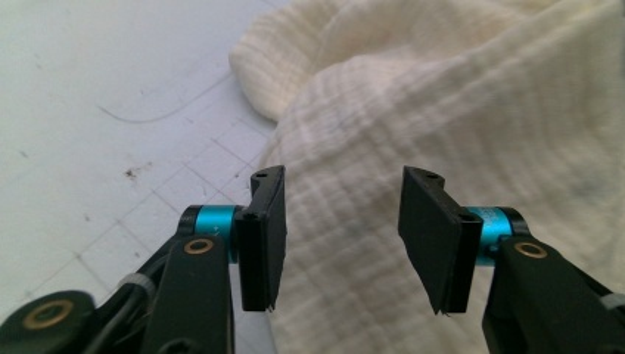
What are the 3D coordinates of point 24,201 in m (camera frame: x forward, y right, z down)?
(0.146, -0.132, 0.012)

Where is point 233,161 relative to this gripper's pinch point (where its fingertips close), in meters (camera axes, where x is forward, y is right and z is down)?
(0.051, -0.050, -0.014)

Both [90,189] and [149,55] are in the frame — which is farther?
[149,55]

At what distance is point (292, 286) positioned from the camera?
123 millimetres

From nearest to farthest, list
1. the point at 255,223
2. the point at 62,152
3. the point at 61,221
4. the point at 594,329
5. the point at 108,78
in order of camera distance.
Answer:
the point at 594,329 → the point at 255,223 → the point at 61,221 → the point at 62,152 → the point at 108,78

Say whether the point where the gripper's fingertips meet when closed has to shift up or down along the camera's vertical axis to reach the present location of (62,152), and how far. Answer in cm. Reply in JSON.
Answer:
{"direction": "up", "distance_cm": 1.9}

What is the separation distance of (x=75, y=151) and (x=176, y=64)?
80mm

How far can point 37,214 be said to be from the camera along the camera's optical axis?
14.2 cm

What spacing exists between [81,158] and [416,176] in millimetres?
161

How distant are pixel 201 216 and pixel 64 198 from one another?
0.357 ft

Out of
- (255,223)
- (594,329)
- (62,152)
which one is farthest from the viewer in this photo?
(62,152)

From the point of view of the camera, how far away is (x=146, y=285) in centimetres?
6.5

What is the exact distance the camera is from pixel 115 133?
0.560 ft

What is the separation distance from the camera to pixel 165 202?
149mm

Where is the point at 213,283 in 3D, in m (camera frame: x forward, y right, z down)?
(0.059, -0.018, 0.020)

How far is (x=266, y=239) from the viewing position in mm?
74

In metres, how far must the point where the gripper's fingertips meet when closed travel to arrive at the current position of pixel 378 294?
0.043

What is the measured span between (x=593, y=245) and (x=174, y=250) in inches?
5.91

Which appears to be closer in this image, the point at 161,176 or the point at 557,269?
the point at 557,269

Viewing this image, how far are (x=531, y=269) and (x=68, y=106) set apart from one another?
0.223 metres

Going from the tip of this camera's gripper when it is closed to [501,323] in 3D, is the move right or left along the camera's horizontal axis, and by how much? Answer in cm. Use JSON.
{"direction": "right", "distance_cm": 3.0}

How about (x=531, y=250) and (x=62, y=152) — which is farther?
(x=62, y=152)

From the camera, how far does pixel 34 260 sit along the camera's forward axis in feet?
0.429

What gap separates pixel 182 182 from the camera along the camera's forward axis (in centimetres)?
15.5

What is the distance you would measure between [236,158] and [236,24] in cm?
12.4

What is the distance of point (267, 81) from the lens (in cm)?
18.7

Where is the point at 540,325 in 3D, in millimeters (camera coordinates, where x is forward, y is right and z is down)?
(53, 38, 25)
